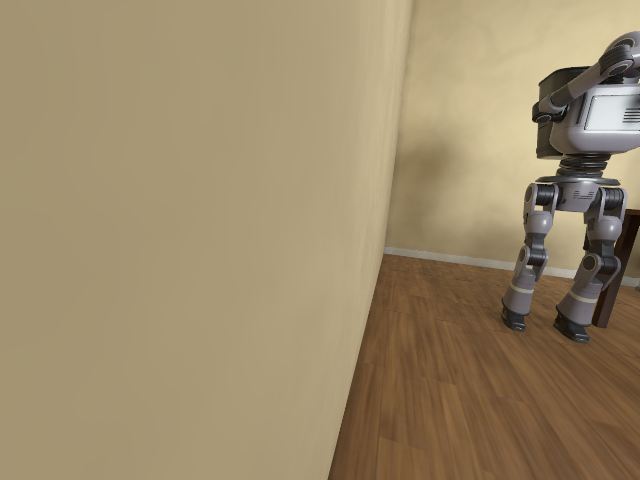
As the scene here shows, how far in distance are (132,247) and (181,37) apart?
0.266 ft

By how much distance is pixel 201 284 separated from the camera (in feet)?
0.408

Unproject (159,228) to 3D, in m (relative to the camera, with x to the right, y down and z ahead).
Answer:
(-0.062, -0.004, 0.098)

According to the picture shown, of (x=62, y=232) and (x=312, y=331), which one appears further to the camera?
(x=312, y=331)

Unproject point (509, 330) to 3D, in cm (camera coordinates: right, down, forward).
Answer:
(110.7, 52.9, 149.4)

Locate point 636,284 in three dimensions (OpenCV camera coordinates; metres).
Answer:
(3.053, 0.429, 2.466)

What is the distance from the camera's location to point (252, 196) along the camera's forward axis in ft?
0.519

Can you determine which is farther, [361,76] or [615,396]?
[615,396]

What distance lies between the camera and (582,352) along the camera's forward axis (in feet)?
4.338

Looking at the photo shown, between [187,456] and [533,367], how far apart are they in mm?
1558

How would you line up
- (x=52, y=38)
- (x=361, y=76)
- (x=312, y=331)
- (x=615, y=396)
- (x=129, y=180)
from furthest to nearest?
(x=615, y=396) > (x=361, y=76) > (x=312, y=331) > (x=129, y=180) > (x=52, y=38)

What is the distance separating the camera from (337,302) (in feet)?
1.606

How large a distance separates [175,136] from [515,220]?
332.6 centimetres

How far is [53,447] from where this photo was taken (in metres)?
0.074

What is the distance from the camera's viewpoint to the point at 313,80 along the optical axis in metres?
0.232

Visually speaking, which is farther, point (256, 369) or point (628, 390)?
point (628, 390)

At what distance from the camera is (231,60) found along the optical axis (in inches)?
4.93

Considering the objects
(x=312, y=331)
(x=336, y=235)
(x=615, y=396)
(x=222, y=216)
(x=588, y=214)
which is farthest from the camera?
(x=588, y=214)

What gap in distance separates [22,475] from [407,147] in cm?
316.6

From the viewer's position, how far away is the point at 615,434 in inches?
33.86

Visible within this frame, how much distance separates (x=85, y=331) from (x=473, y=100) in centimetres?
332.6

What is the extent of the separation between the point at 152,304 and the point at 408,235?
3.116 metres

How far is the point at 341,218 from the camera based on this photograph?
428mm
